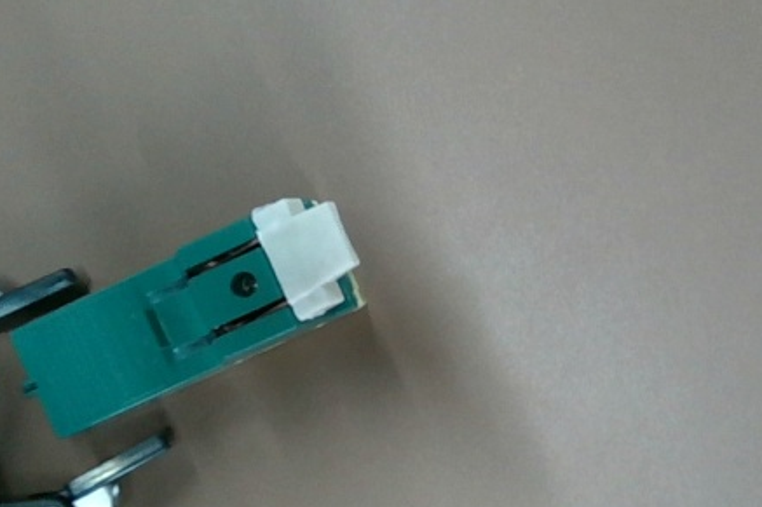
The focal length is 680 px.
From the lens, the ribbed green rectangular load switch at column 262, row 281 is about 226 mm away.
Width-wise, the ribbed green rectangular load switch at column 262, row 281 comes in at 43 mm.
